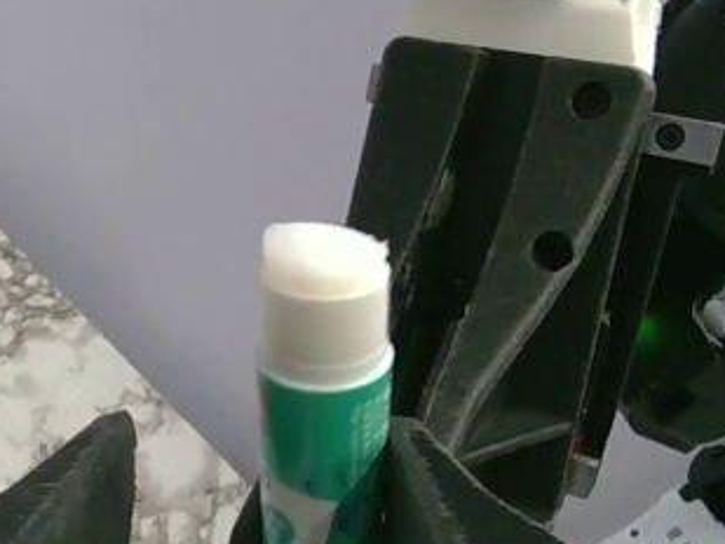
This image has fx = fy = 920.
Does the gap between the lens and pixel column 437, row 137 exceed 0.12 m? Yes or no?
yes
